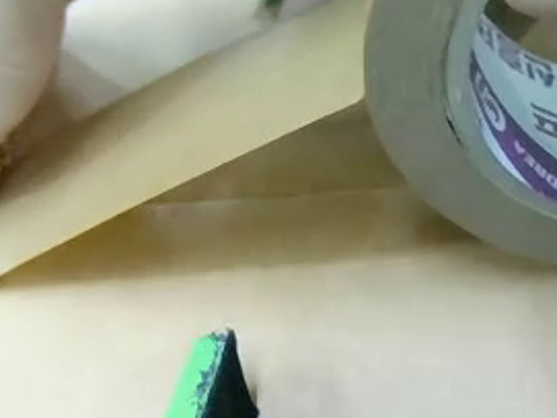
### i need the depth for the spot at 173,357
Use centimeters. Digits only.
28.7

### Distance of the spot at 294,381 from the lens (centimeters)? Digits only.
26.7

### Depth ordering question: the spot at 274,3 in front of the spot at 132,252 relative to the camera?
no

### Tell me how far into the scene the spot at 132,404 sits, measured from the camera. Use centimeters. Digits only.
28.0

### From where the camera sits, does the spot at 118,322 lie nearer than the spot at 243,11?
yes

